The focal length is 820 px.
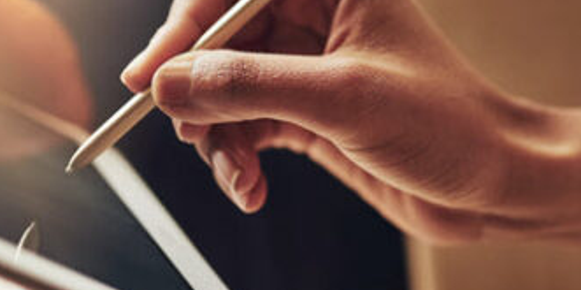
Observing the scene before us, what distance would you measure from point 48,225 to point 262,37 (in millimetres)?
147

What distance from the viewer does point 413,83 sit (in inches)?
13.4

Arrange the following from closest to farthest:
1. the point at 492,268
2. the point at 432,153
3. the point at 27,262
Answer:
the point at 27,262, the point at 432,153, the point at 492,268

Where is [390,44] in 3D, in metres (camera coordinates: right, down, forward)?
(0.04, -0.04, 0.35)

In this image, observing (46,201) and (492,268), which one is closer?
(46,201)

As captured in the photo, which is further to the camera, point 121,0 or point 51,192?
point 121,0

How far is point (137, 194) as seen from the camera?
1.26ft

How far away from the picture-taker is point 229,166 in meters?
0.37

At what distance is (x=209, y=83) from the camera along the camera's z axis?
30 centimetres

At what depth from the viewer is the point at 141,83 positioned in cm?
33

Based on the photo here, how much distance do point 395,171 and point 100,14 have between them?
269 millimetres

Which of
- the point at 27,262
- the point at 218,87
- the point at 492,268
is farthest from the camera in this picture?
the point at 492,268

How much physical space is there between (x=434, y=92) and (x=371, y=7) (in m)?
0.05

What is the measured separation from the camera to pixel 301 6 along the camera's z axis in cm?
39

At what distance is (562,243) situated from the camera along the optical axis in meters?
0.47

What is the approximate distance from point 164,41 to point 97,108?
10 cm

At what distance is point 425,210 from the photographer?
43 cm

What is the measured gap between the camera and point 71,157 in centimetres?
37

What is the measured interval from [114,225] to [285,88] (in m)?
0.09

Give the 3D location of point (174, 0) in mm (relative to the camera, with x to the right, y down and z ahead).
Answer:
(-50, -64, 364)

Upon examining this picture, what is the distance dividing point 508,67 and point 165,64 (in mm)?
277

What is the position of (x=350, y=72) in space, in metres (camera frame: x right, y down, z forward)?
(0.02, -0.03, 0.32)

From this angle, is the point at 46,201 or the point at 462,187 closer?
the point at 46,201
